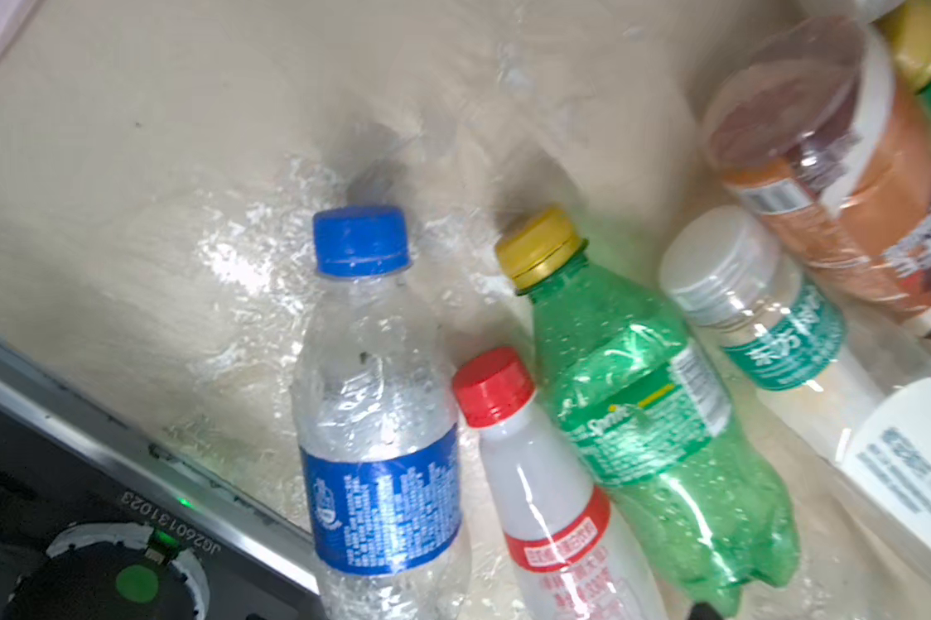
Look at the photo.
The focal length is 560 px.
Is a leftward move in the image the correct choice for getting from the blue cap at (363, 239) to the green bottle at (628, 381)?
no
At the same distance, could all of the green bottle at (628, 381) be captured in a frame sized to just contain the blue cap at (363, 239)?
no
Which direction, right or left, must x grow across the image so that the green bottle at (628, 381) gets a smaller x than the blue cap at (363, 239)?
left
